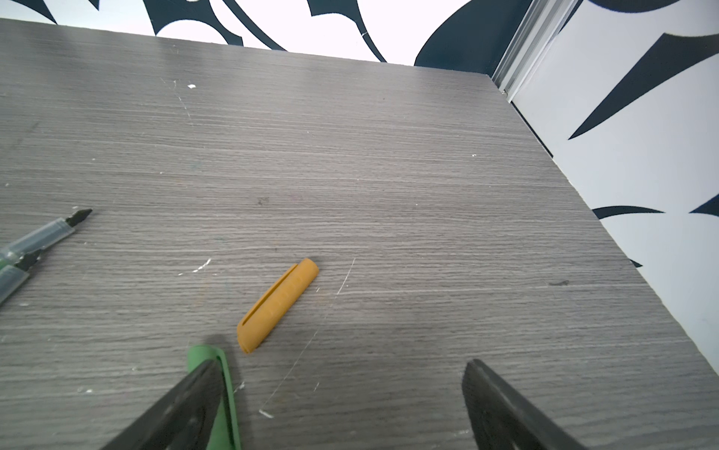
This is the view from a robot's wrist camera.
> my fingertips and the orange cap at (258, 322): how far apart?
A. 58.7 cm
B. 28.0 cm
C. 13.4 cm
D. 6.4 cm
D
